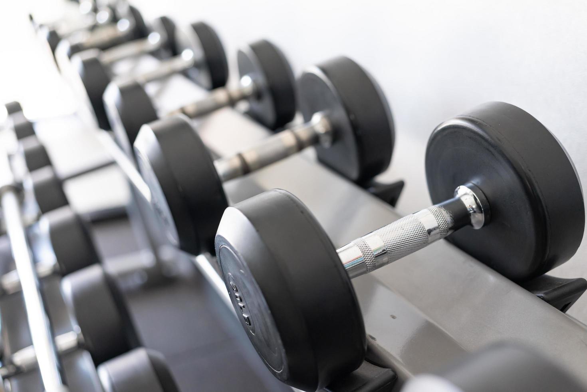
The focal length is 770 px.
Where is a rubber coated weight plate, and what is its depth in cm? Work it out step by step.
Location: (181, 181)
Endpoints: (160, 120), (205, 250)
Span in pixels = √((205 - 160)² + (250 - 120)²) = 138 px
Actual span ≈ 12.5 cm
Depth = focal length · actual span / span in pixels = 770 · 12.5 / 138 = 69.7 cm
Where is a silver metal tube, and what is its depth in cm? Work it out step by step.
Location: (413, 233)
Endpoints: (342, 263), (484, 199)
Span in pixels = √((484 - 342)² + (263 - 199)²) = 156 px
Actual span ≈ 12.7 cm
Depth = focal length · actual span / span in pixels = 770 · 12.7 / 156 = 62.7 cm
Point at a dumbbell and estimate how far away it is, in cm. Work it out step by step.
Location: (326, 127)
Endpoints: (150, 196), (386, 103)
Span in pixels = √((386 - 150)² + (196 - 103)²) = 254 px
Actual span ≈ 24.5 cm
Depth = focal length · actual span / span in pixels = 770 · 24.5 / 254 = 74.3 cm
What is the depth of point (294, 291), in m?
0.546
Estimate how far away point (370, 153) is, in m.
0.757
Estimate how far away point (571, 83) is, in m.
0.644
